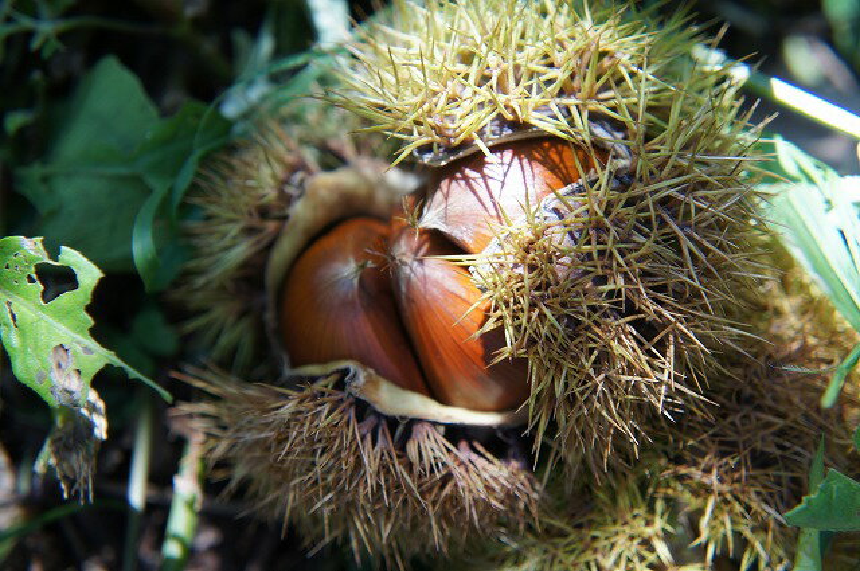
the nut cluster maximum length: 0.046 metres
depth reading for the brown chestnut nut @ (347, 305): 0.139 metres
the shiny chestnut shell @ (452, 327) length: 0.027 metres
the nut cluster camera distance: 0.131 metres
